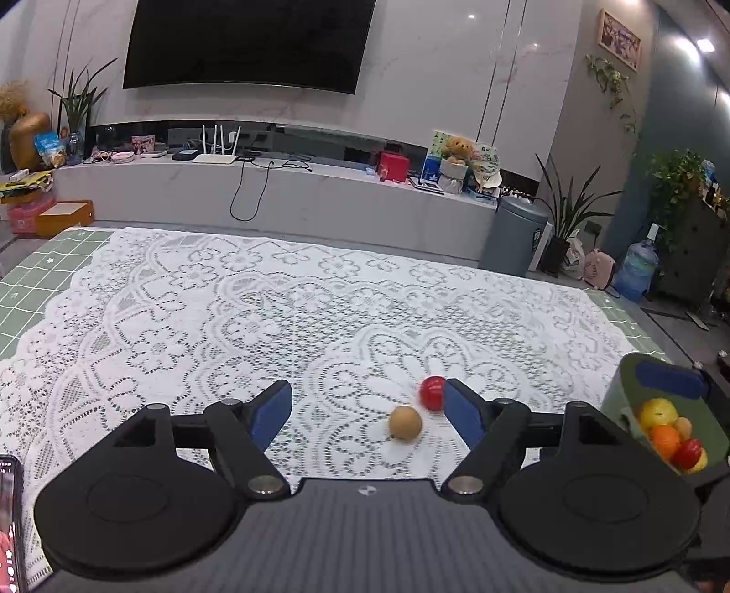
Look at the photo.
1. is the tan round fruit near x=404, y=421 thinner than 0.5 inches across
Nope.
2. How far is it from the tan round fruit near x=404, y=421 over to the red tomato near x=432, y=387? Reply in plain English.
Roughly 1.8 inches in a straight line.
